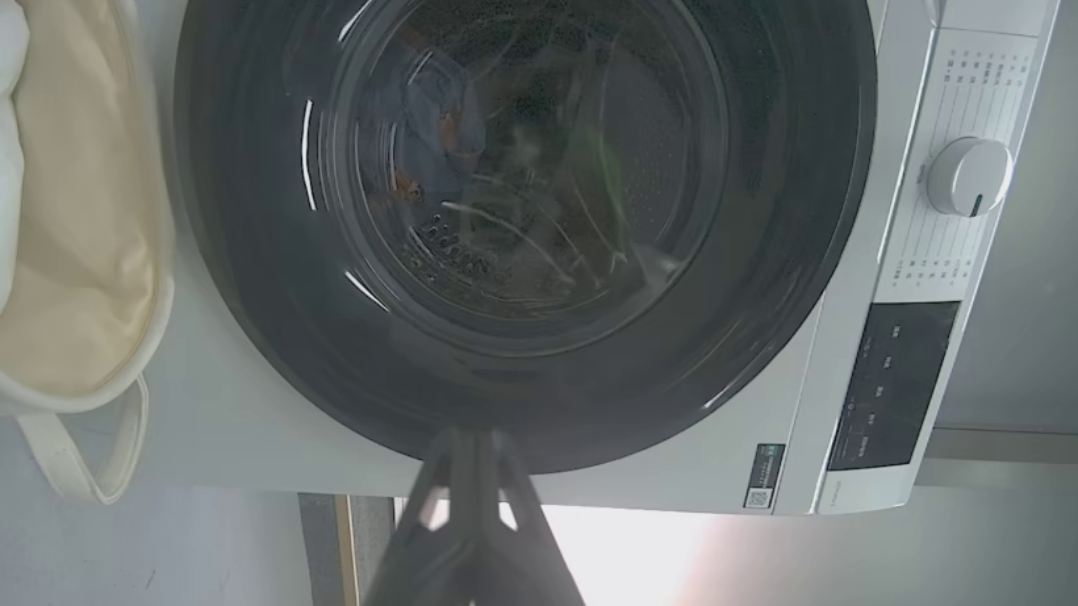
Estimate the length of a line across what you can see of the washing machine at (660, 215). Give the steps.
Physical size ≈ 60.8 cm
Opposite edges: (178, 215), (998, 215)
Size in the image = 998 - 178 = 820 px
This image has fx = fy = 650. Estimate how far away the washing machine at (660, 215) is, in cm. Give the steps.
Depth = focal length * physical size / size in the image = 650 * 60.8 / 820 = 48.2 cm
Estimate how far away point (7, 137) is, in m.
0.462
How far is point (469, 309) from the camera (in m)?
0.532
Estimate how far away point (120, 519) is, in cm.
80.4
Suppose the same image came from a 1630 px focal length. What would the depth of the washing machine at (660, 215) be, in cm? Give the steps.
Depth = focal length * physical size / size in the image = 1630 * 60.8 / 820 = 120.9 cm
